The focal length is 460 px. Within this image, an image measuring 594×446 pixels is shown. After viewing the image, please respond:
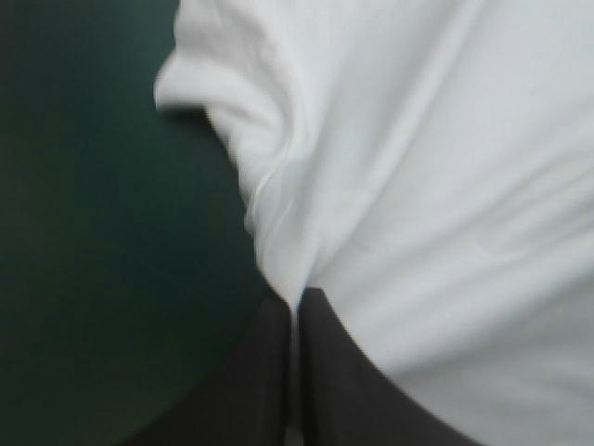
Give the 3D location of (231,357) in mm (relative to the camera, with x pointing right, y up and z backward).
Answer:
(-11, -28, -82)

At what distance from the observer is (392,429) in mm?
61

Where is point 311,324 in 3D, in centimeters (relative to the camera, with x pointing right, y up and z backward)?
(0.4, -2.6, -9.6)

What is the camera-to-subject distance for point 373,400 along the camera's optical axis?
70 mm

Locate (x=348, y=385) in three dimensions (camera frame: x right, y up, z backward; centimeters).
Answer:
(0.9, -3.0, -7.4)

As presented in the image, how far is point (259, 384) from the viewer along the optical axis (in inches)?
2.93

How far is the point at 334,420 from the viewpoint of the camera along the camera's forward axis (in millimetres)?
64

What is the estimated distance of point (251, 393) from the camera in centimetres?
7.1

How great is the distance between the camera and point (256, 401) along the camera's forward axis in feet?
0.23

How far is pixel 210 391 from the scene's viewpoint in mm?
73

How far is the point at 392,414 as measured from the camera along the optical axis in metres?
0.07

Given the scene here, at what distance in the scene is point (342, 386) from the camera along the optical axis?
0.07 meters
